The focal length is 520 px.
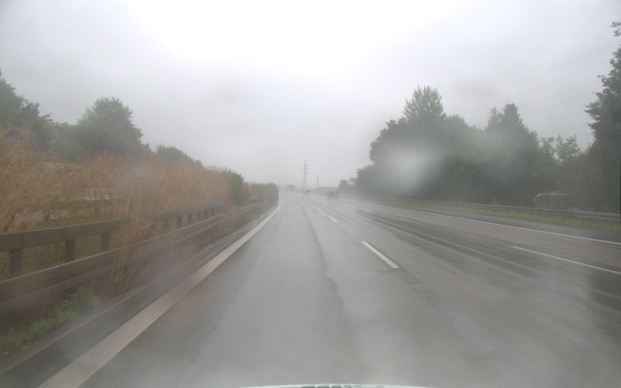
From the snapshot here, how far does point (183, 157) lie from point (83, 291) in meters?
9.60

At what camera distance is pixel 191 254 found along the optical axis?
11.1 metres

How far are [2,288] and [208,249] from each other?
24.9 ft

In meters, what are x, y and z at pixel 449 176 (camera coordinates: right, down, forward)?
(16.31, -1.69, 63.47)

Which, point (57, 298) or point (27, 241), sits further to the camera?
point (57, 298)

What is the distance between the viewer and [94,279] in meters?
7.09

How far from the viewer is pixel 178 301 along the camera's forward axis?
23.6 ft

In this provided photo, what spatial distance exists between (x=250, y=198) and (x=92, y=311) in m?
18.8

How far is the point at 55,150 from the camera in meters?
6.99

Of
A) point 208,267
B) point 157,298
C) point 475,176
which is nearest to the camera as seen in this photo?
point 157,298

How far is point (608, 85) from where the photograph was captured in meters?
32.0

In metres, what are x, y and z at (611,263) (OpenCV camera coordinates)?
(6.81, 1.58, 12.01)

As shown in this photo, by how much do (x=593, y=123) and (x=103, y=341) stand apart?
3612cm

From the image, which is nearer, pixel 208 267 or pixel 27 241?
pixel 27 241

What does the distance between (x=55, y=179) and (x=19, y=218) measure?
81cm

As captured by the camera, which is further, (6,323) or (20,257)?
(20,257)

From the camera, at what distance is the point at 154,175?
12397 mm

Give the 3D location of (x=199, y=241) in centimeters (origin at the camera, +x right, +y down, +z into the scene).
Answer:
(-305, 127, 1372)

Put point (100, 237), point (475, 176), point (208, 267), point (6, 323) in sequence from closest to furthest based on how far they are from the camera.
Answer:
1. point (6, 323)
2. point (100, 237)
3. point (208, 267)
4. point (475, 176)

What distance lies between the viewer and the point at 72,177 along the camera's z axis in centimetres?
695

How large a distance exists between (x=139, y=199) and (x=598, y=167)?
35.5 m

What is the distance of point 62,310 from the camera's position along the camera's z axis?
577 centimetres

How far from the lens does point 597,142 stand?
4070cm
